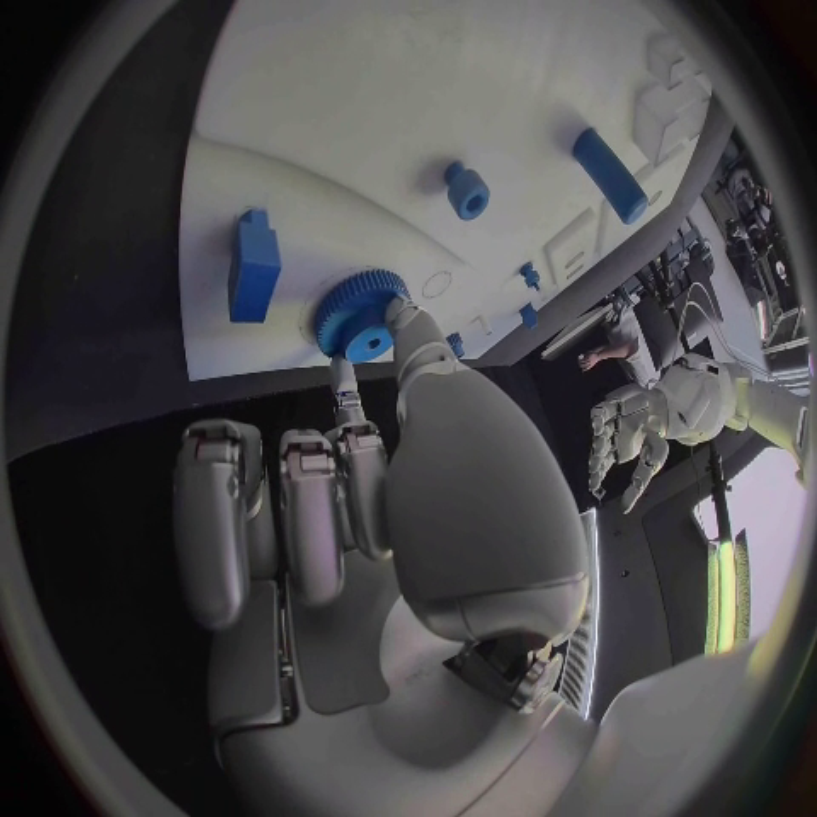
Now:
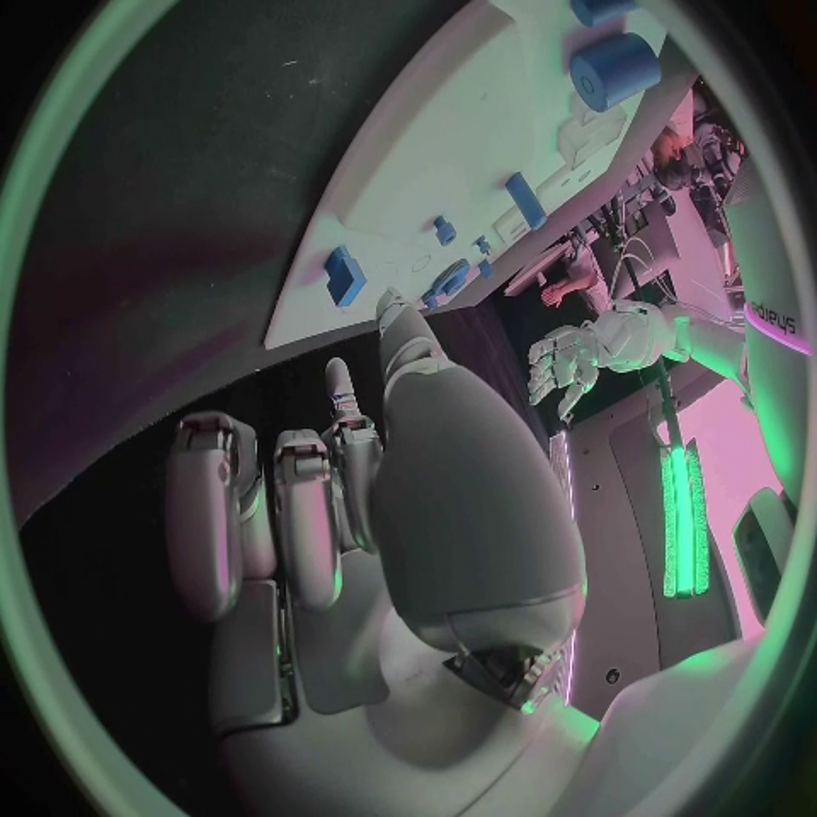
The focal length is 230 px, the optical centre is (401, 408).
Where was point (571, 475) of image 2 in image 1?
[598, 557]
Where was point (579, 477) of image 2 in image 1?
[607, 560]
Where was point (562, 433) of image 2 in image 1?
[593, 510]
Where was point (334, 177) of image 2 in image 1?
moved
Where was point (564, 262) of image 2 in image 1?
[604, 327]
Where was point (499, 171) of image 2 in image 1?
[576, 92]
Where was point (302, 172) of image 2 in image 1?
moved
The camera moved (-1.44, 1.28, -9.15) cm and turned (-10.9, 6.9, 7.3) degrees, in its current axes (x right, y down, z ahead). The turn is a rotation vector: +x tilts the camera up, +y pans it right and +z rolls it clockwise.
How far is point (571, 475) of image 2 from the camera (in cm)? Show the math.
Match in image 1: (598, 557)
Lens distortion: too large to triangulate
Depth by eye ≈ 200.4 cm
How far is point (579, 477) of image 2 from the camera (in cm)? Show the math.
Match in image 1: (607, 560)
Lens distortion: too large to triangulate
Depth by eye ≈ 188.2 cm
